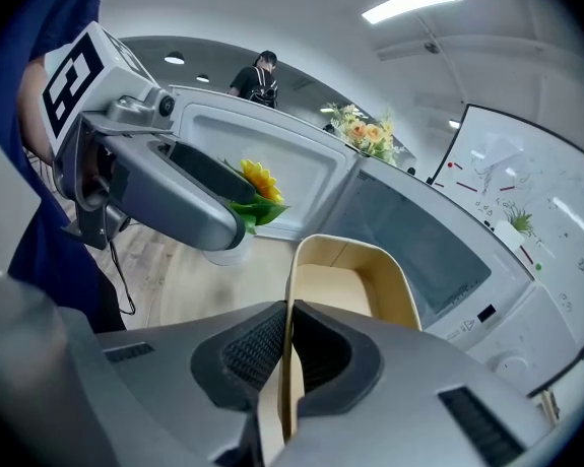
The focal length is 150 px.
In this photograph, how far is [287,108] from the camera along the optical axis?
2.876 metres

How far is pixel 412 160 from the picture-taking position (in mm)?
3596

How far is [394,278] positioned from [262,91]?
1591mm

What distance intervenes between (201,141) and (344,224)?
1.101ft

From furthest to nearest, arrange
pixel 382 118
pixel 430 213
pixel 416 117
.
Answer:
pixel 416 117 → pixel 382 118 → pixel 430 213

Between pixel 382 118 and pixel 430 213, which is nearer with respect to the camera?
pixel 430 213

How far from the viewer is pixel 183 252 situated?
243 mm

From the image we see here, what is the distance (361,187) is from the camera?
1.016 ft

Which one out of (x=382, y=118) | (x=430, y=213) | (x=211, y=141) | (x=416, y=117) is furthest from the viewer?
(x=416, y=117)

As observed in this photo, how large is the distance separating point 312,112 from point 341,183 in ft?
12.828

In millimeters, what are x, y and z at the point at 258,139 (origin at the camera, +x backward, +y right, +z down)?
(-225, -55, -155)

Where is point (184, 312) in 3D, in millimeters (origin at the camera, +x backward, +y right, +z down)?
(-173, -146, 109)

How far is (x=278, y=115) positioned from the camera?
0.666 feet

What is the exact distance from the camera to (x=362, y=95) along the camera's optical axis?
88.91 inches

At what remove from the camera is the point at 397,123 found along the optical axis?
2.765 meters

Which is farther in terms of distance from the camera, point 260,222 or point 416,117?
point 416,117

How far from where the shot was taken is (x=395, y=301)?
0.136m

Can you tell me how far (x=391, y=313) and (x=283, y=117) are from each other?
0.989 feet

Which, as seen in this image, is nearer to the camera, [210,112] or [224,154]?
[210,112]

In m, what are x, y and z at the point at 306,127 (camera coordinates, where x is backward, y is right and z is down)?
(-0.224, 0.024, -0.178)

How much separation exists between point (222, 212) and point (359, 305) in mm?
156

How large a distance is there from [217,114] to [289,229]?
0.877 feet

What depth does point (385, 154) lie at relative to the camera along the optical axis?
0.994 feet
